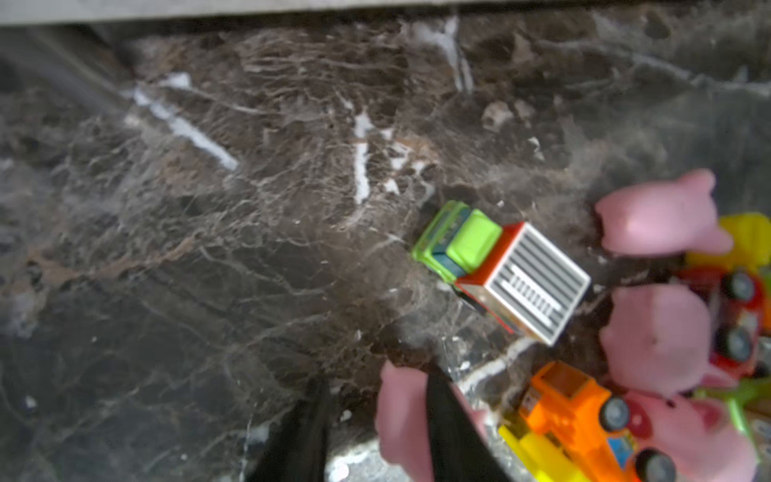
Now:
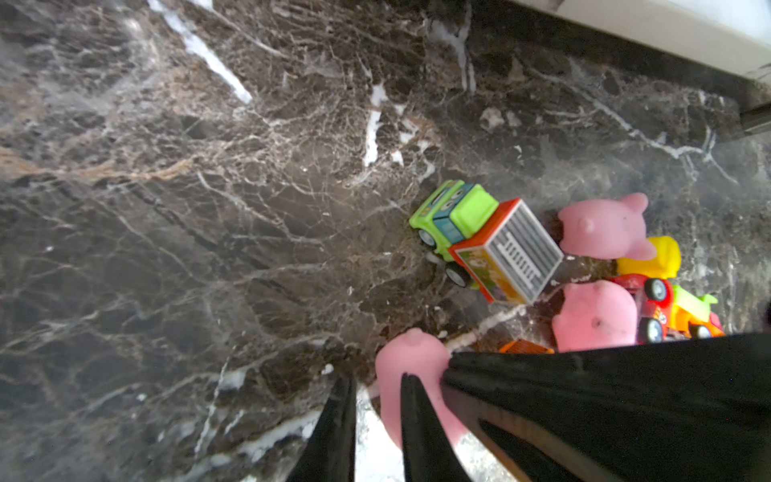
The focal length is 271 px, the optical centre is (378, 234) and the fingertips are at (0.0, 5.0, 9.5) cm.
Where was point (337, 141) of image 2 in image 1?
[326, 185]
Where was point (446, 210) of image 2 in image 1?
[443, 244]
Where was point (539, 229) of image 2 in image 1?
[554, 253]
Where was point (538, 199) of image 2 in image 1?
[566, 195]
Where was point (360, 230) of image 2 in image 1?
[361, 271]
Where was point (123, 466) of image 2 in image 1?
out of view
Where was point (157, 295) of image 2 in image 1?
[183, 366]
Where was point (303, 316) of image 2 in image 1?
[315, 366]
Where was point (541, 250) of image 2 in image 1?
[559, 278]
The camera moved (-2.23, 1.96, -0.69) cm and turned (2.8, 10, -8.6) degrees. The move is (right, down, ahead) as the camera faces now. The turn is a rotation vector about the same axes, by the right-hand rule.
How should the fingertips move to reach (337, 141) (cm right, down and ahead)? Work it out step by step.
Match in image 1: (326, 185)
Lens distortion: small
Corrected for the turn = (326, 185) rotated by (-2.8, -10, 8.6) degrees = (283, 185)
Disparity in x = 283 - 337 = -54 px
Pixels from centre = 283 - 378 = -95 px
Depth = (focal length · move right - pixels from centre · move ahead) / disparity = (271 · (-2.23) - (-95) · (-0.69)) / (-54) = (-604.33 - 65.55) / (-54) = -669.88 / (-54) = 12.4 cm
Right of the camera ≈ -1.9 cm
Down from the camera ≈ -3.9 cm
Offset = (right, down, depth) - fingertips = (-1.9, -3.9, 12.4) - (0.0, 5.0, 9.5) = (-1.9, -8.9, 2.9) cm
Would closing now pinch that exact spot? no
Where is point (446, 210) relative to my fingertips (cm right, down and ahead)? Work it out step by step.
Match in image 1: (443, 244)
Lens distortion: small
Corrected for the turn = (443, 244) rotated by (-2.8, -10, 8.6) degrees = (392, 263)
Disparity in x = 392 - 446 = -54 px
Pixels from centre = 392 - 378 = 14 px
Depth = (focal length · move right - pixels from centre · move ahead) / disparity = (271 · (-2.23) - 14 · (-0.69)) / (-54) = (-604.33 - (-9.66)) / (-54) = -594.67 / (-54) = 11.0 cm
Right of the camera = (x - centre x) · depth / focal length = (446 - 378) · 11.0 / 271 = 2.8 cm
Down from the camera = (y - centre y) · depth / focal length = (210 - 234) · 11.0 / 271 = -1.0 cm
Offset = (right, down, depth) - fingertips = (2.8, -1.0, 11.0) - (0.0, 5.0, 9.5) = (2.8, -6.0, 1.5) cm
Would closing now pinch that exact spot? no
